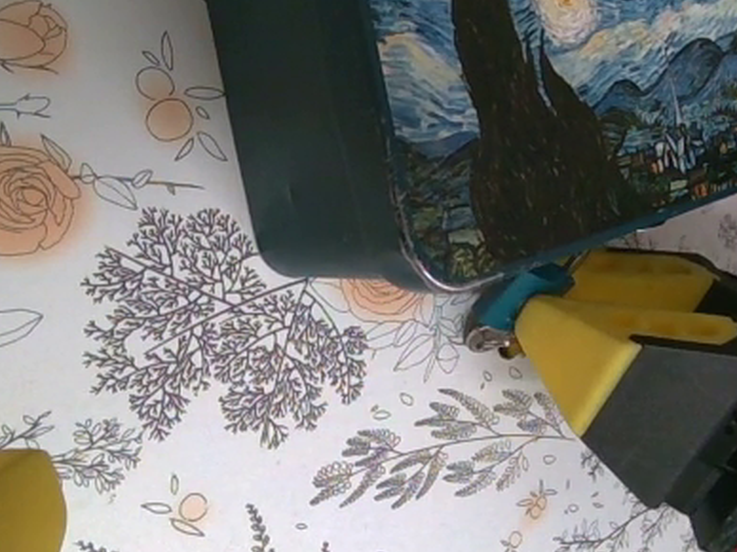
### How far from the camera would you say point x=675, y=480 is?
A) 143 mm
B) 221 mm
B

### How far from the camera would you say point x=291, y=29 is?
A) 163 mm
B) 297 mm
A

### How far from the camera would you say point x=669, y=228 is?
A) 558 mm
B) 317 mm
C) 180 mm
B

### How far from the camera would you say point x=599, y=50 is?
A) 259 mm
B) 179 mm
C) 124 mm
B

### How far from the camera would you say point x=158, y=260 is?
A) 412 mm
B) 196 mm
B

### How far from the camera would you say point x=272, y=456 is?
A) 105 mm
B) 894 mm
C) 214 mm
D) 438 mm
C

